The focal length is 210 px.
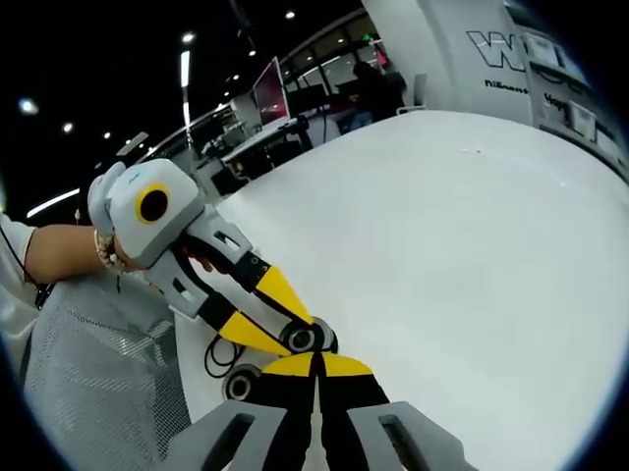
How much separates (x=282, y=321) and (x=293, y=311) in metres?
0.047

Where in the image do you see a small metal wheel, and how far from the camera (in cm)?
(304, 339), 13.3 cm

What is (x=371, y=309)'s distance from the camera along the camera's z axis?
15.5cm

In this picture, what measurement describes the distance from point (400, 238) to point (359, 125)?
6.292 feet

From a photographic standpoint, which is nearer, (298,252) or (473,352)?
(473,352)

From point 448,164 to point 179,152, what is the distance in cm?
504.9

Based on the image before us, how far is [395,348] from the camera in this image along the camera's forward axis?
0.125 m

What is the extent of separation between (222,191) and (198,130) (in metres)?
1.172

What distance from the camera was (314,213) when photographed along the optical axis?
293 mm

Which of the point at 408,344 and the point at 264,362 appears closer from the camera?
the point at 408,344

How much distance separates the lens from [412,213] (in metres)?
0.222

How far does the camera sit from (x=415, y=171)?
296 millimetres

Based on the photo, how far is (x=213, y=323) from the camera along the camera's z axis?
0.121 m

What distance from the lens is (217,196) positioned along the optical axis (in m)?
3.201

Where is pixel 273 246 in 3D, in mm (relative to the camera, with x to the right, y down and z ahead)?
(-56, -3, 266)

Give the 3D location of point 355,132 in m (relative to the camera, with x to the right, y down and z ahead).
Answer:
(0.133, -0.406, 0.637)

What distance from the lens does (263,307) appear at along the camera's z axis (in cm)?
19.4

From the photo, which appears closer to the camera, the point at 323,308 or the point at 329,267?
the point at 323,308
